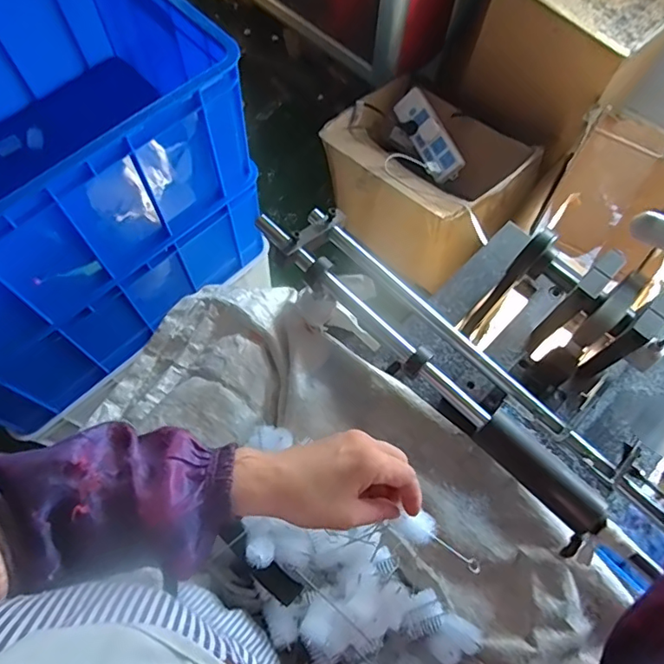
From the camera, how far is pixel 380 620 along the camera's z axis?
18.80 inches

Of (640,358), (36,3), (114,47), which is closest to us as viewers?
(640,358)

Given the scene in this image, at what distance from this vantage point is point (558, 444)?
1.577 feet

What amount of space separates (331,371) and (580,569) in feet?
1.061

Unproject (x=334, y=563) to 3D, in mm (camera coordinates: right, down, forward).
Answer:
(2, 231, 527)

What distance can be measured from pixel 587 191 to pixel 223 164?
830 mm

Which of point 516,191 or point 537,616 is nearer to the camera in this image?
point 537,616

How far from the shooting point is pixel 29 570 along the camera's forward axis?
32.0cm

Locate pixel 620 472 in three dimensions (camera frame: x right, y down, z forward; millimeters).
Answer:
(257, 125, 470)

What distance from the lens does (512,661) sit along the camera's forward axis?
1.635ft

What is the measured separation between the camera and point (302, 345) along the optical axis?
628mm

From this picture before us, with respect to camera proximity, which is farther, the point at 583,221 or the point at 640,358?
the point at 583,221

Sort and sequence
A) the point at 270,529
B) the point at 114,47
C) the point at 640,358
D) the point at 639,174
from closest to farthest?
1. the point at 270,529
2. the point at 640,358
3. the point at 114,47
4. the point at 639,174

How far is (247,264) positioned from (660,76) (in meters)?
1.117

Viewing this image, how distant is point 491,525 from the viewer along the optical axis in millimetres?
555

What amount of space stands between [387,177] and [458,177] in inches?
8.24

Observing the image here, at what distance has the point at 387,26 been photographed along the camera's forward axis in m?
1.266

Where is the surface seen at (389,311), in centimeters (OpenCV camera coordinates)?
(6.5, -2.3, 59.9)

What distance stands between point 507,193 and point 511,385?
2.538 feet

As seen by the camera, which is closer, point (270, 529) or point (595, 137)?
point (270, 529)

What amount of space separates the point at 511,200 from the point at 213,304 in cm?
81.1

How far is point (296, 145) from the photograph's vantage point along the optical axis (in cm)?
154.8

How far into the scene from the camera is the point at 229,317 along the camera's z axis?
2.166 ft
